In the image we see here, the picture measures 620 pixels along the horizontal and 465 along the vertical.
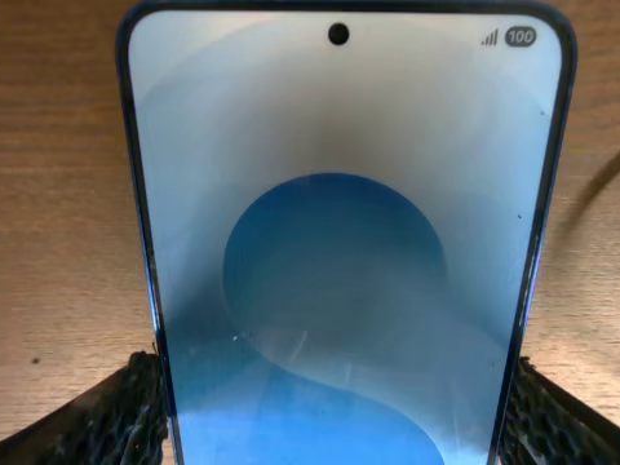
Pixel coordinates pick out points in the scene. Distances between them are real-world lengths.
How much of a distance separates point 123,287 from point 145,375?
117mm

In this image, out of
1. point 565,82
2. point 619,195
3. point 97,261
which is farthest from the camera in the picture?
point 97,261

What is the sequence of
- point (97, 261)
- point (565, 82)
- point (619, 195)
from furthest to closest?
point (97, 261) → point (619, 195) → point (565, 82)

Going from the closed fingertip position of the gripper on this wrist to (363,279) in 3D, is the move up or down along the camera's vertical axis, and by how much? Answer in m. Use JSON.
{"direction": "up", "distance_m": 0.025}

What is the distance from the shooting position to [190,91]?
0.246 ft

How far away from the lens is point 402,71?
0.227 feet

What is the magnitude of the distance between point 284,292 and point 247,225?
15 millimetres

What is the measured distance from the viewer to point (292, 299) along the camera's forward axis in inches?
3.29

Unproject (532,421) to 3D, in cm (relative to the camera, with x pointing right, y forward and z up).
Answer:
(4.2, 7.6, -3.6)

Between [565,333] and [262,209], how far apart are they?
159 millimetres

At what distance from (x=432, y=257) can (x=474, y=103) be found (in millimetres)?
28

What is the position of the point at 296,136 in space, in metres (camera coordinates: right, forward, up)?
(-0.002, 0.075, 0.017)

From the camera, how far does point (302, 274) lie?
0.269ft

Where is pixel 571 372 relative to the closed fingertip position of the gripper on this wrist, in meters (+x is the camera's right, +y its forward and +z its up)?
(0.110, 0.082, -0.029)

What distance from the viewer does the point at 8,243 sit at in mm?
193

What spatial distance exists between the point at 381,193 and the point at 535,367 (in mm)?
151

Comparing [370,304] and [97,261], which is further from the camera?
[97,261]

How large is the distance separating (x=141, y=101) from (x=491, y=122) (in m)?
0.061

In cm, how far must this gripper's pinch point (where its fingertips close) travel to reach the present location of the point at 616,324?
14.5

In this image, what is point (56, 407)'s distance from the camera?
0.216 metres

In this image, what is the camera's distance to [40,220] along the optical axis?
188 millimetres

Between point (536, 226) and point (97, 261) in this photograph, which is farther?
point (97, 261)

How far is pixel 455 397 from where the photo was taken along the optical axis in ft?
0.281

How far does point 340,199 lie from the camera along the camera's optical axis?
0.077m

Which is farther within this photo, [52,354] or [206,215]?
[52,354]

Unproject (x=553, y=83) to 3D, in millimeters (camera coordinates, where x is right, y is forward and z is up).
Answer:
(39, 64, 24)

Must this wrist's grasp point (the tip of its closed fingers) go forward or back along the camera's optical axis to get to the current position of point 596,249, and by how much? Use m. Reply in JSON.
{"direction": "forward", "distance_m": 0.066}
